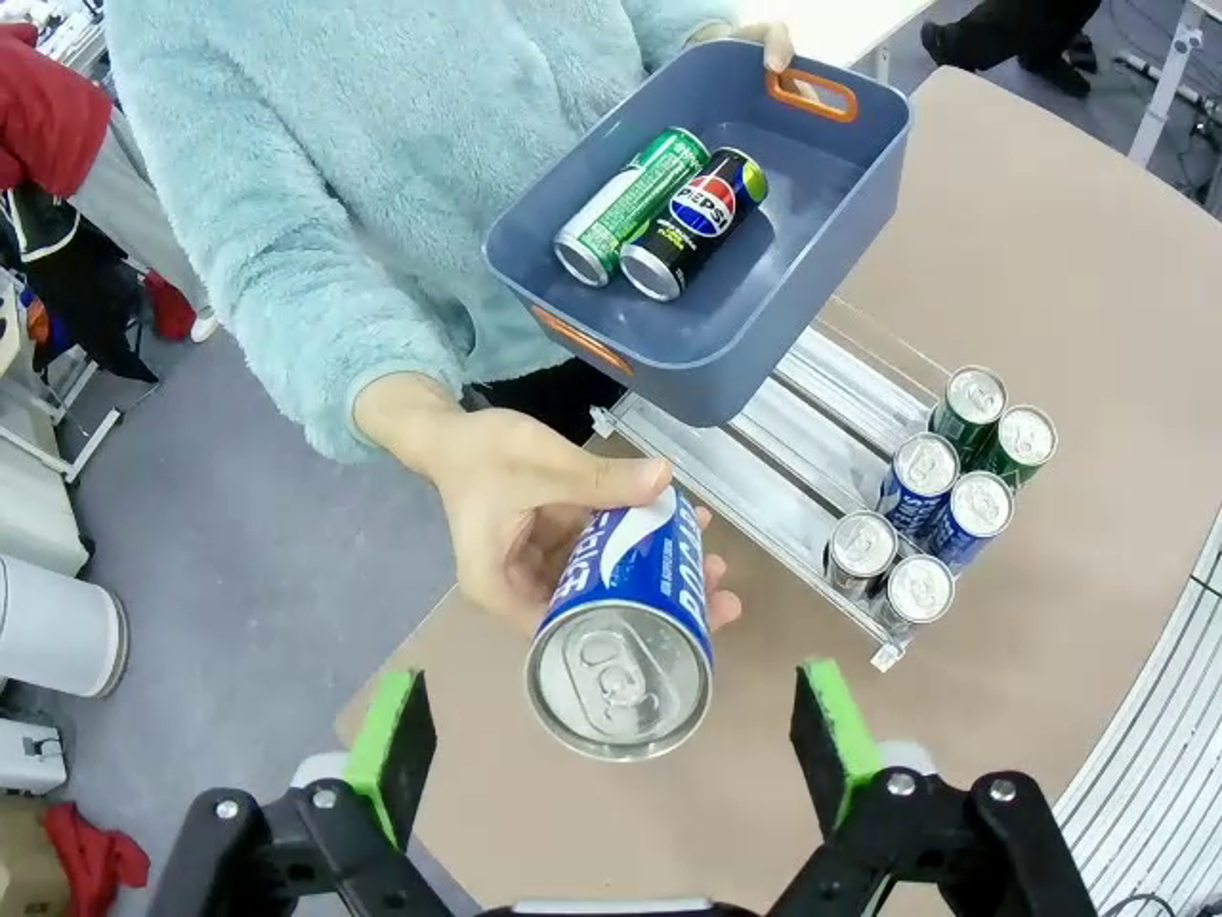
### If this photo were flipped vertically, top to bottom, would the Pepsi can at column 715, row 201 be on the right or left side of the green can at column 969, row 409?
Left

### Which side of the Pepsi can at column 715, row 201 would I tap, left or right as seen in the image, to move it farther from the green can at column 969, row 409?
Right

